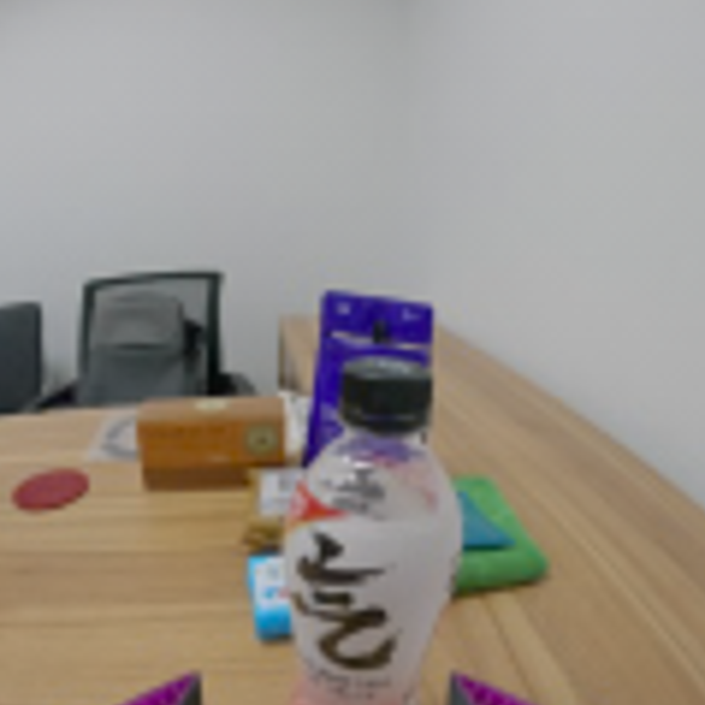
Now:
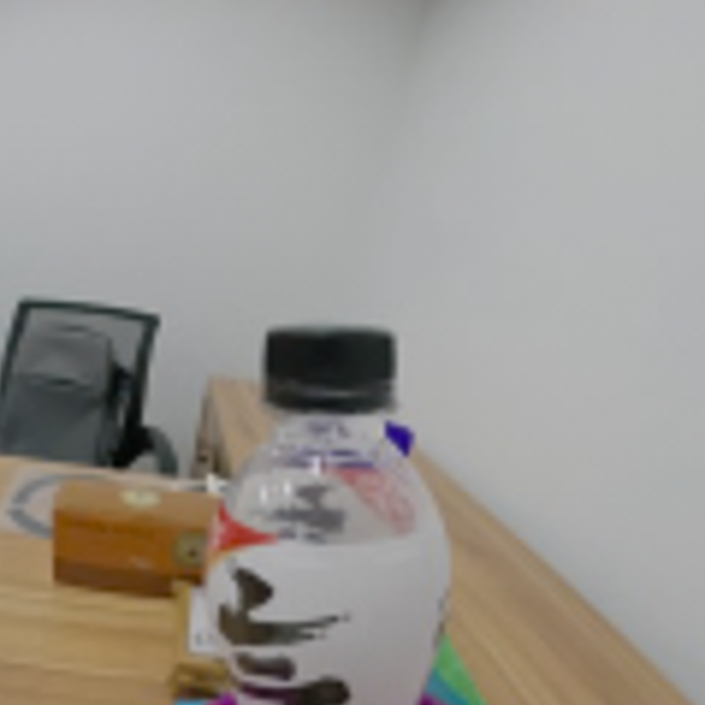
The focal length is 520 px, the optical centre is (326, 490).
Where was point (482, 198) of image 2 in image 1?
[496, 107]
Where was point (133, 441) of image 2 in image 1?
[216, 387]
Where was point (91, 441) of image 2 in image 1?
[176, 392]
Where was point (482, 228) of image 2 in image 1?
[502, 134]
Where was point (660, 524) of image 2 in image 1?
out of view
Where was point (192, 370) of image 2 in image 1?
[263, 316]
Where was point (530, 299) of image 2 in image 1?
[556, 190]
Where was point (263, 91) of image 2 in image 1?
[270, 50]
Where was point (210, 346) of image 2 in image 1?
[276, 291]
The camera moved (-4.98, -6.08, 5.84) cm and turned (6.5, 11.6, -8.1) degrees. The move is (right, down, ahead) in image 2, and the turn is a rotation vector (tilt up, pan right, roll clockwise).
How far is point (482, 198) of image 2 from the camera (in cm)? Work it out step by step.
In image 1: (496, 107)
Lens distortion: too large to triangulate
Depth ~ 103.3 cm
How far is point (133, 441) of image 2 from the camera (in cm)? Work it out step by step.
In image 1: (216, 387)
Lens distortion: too large to triangulate
Depth ~ 128.9 cm
